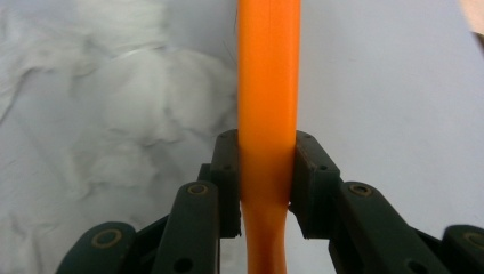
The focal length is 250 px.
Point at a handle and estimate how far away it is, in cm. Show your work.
Location: (268, 86)
Opposite edges: (238, 136), (295, 136)
Apparent size = 295 - 238 = 57 px
Physical size: about 2.1 cm
Distance from the camera = focal length * physical size / apparent size = 250 * 2.1 / 57 = 9.2 cm
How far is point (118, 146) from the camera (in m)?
0.14
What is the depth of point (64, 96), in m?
0.14
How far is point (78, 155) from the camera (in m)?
0.14
